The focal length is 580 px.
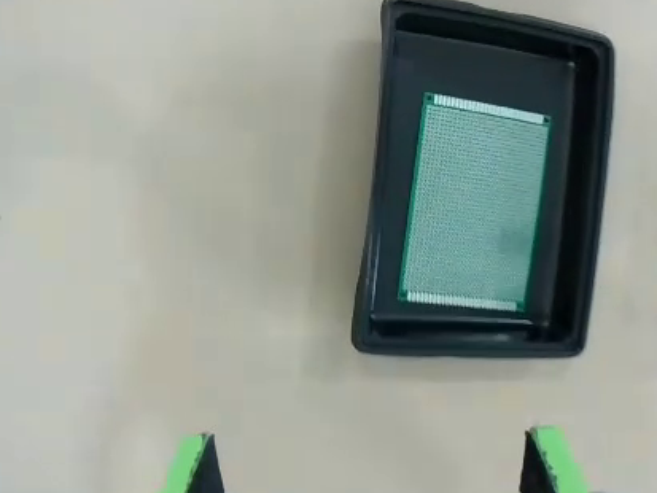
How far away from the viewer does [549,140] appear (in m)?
0.32

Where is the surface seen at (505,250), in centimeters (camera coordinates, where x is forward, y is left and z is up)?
(33.0, -10.5, -0.2)

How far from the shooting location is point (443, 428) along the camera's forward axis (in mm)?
344

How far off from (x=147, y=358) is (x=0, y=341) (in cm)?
9.7

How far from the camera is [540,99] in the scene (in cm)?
32.0

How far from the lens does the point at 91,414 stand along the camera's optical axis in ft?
1.06

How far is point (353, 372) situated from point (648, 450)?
0.24 m

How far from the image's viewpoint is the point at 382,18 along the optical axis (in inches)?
11.01

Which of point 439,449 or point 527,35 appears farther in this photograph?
point 439,449

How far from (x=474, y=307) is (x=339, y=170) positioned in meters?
0.11

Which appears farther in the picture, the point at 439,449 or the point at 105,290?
the point at 439,449

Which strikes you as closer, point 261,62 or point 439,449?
point 261,62

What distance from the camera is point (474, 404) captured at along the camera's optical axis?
34.3 centimetres

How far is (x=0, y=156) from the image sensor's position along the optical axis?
0.981ft

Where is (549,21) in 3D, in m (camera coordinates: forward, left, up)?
(0.287, -0.121, 0.127)

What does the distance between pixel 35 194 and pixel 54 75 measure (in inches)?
2.73

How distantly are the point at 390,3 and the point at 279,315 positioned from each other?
18.1cm

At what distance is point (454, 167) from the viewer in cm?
32.1

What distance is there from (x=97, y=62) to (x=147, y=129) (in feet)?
0.16

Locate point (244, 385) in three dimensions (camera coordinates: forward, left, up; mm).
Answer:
(329, 50, -81)

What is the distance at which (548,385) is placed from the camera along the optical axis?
0.35 m
